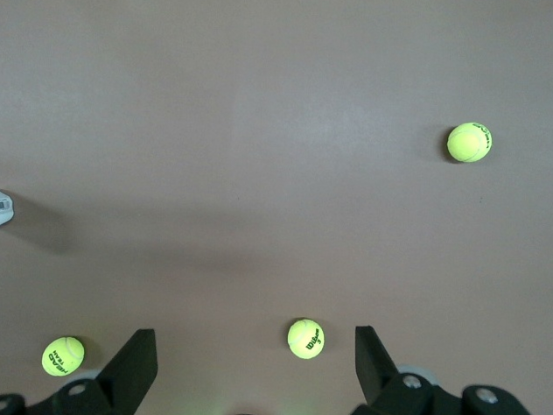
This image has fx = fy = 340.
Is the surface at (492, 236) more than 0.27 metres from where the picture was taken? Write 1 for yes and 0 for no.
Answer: 1
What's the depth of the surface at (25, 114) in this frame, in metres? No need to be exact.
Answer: 0.62 metres
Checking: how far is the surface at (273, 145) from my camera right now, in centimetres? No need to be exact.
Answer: 62 centimetres
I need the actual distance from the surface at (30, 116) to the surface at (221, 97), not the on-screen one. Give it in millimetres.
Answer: 354 millimetres
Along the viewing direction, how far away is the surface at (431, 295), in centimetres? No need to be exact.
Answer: 65 centimetres
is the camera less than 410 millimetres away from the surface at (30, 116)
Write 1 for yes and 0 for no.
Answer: 0
